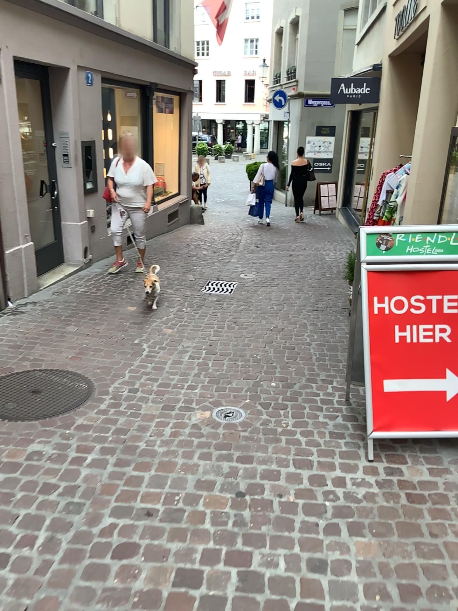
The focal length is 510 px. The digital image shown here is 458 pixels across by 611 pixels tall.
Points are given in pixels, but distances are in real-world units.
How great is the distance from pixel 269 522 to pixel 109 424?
1184mm

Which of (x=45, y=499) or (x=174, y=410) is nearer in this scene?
(x=45, y=499)

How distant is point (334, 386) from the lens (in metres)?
3.46

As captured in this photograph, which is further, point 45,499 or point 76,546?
point 45,499

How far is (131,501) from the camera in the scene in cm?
229

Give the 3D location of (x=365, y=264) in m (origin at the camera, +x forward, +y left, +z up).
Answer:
(2.66, -0.72, 0.18)

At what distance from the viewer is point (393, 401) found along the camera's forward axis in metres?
2.65

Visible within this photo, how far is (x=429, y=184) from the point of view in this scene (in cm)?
446

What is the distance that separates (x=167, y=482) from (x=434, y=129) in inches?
142

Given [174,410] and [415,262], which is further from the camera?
[174,410]

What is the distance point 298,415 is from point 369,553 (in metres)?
1.15

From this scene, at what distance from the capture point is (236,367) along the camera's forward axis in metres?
3.78

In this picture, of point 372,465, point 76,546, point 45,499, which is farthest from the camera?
point 372,465

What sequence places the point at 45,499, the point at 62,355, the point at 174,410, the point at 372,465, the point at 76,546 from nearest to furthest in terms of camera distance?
the point at 76,546, the point at 45,499, the point at 372,465, the point at 174,410, the point at 62,355

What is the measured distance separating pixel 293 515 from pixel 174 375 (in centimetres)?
164

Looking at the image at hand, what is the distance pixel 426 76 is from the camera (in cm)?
430

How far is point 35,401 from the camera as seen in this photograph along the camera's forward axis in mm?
3170

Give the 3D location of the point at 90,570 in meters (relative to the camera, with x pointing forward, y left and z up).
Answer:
(1.91, 0.52, -1.02)

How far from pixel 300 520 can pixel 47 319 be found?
317 centimetres

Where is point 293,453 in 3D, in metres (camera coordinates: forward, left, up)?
(2.66, -0.34, -0.81)

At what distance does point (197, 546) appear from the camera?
6.61 feet

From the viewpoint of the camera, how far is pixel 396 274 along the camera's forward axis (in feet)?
8.73

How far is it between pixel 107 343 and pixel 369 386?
2.28 m
